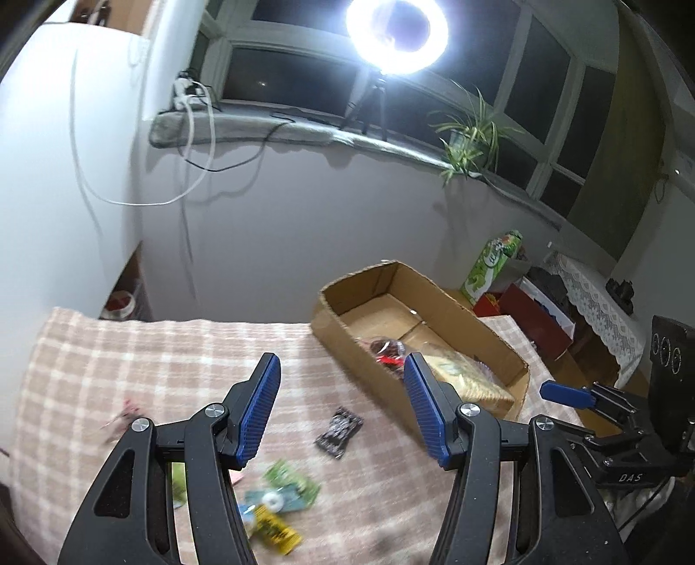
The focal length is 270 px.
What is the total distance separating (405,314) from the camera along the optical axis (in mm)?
388

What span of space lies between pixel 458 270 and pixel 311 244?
1.839 feet

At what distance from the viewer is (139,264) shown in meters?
0.586

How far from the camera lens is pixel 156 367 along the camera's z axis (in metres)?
0.218

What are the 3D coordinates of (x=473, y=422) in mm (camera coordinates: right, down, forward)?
(38, 39, 65)

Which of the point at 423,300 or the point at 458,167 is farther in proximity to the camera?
the point at 458,167

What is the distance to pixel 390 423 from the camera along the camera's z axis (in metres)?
0.252

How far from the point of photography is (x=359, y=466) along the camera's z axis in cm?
20.8

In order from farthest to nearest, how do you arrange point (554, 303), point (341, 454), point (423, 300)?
point (554, 303)
point (423, 300)
point (341, 454)

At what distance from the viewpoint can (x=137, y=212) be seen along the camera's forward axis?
1.632ft

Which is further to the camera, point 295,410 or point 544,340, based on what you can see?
point 544,340

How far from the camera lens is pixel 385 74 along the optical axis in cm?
51.1

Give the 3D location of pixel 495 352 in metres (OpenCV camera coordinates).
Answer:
(0.209, 0.086, 0.315)

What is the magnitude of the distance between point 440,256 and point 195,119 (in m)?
0.811

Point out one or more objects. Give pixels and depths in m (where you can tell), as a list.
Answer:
- red-trimmed cake packet [388, 351]: 0.258 m
- ring light [396, 31]
- spider plant [469, 134]: 0.578 m
- green carton [491, 265]: 0.846 m
- small black wrapper [339, 431]: 0.224 m

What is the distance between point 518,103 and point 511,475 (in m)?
1.975

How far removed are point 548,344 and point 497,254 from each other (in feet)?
1.186

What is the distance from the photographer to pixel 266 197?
1.927 feet
